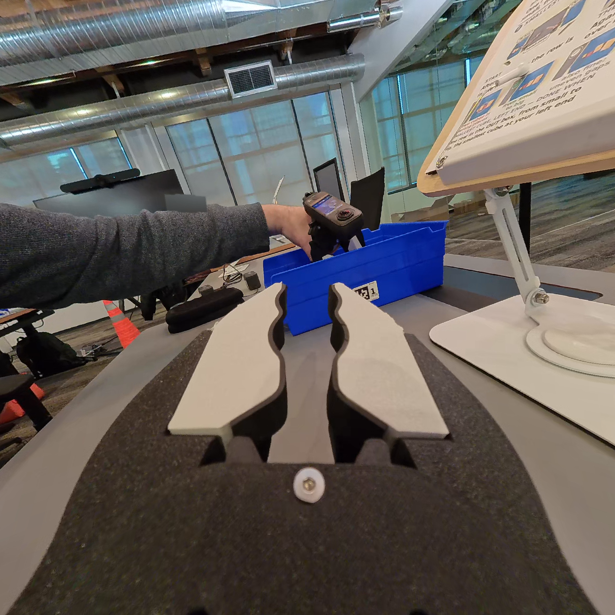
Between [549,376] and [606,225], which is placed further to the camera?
[606,225]

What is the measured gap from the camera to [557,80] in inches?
7.26

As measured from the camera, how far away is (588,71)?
0.543 ft

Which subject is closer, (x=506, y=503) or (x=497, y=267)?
(x=506, y=503)

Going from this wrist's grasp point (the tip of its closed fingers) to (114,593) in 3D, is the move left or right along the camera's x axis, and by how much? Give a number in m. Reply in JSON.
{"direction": "left", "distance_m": 0.029}

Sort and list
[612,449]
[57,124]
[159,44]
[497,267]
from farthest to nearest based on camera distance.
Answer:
[57,124]
[159,44]
[497,267]
[612,449]

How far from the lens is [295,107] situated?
4.68 meters

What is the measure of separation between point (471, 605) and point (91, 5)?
3868mm

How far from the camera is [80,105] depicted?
11.184 ft

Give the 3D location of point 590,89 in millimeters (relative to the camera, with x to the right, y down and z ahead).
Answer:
(173, -133, 158)

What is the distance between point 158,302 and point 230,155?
2.97m

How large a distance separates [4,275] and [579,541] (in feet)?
1.86

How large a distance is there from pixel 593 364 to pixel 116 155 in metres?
5.77

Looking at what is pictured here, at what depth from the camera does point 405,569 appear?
4.0cm

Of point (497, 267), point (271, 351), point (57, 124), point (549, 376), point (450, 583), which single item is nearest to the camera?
point (450, 583)

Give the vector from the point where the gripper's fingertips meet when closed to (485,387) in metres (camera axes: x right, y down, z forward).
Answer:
(0.147, 0.077, 0.071)

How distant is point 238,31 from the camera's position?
103.91 inches

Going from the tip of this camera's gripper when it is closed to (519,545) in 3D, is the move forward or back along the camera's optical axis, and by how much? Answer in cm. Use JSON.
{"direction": "back", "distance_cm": 9.8}

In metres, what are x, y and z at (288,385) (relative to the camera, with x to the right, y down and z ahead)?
(-0.021, 0.087, 0.287)

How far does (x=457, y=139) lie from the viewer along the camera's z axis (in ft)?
0.86

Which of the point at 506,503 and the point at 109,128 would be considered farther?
the point at 109,128

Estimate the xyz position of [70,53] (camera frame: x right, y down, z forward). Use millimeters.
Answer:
(-2139, -2299, 2330)

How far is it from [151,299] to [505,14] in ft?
20.39

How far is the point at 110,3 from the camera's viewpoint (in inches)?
87.28

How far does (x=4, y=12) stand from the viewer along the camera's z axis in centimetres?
230.7

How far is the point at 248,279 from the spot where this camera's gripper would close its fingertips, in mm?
864

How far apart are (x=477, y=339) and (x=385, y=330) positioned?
228mm
